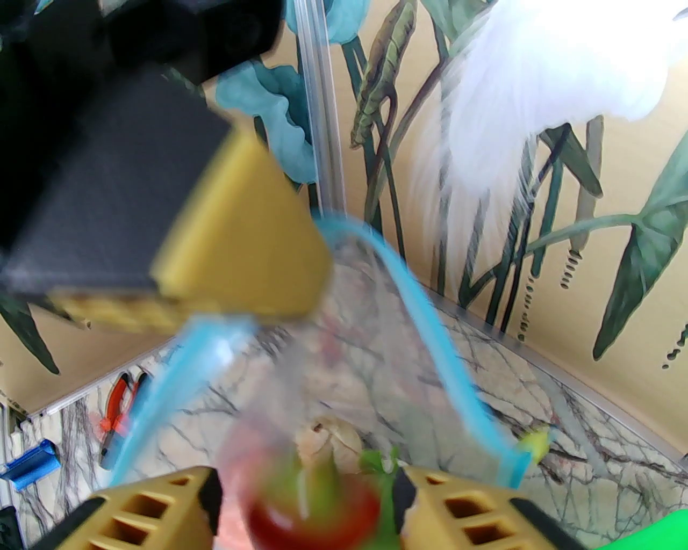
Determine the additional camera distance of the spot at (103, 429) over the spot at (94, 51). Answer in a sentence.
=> The depth of the spot at (103, 429) exceeds that of the spot at (94, 51) by 12.4 in.
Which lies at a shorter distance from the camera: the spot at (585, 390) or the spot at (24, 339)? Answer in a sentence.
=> Out of the spot at (585, 390) and the spot at (24, 339), closest to the camera is the spot at (585, 390).
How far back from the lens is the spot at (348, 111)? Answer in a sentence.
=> The distance from the camera to the spot at (348, 111) is 21.3 in.
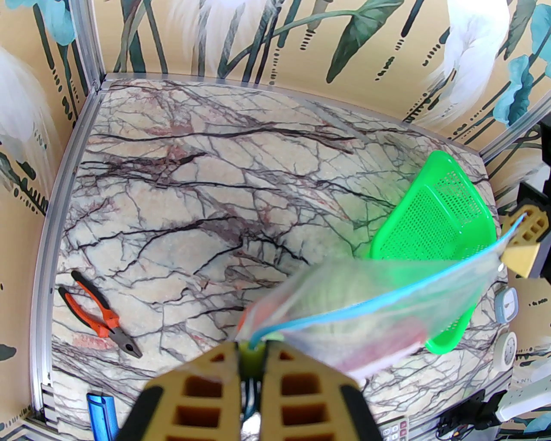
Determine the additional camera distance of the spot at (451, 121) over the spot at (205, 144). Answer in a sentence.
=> The depth of the spot at (451, 121) exceeds that of the spot at (205, 144) by 5.4 in.
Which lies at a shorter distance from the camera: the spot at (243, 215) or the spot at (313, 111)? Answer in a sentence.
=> Out of the spot at (243, 215) and the spot at (313, 111), closest to the camera is the spot at (243, 215).
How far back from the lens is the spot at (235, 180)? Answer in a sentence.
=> The distance from the camera to the spot at (235, 180) is 18.9 in.
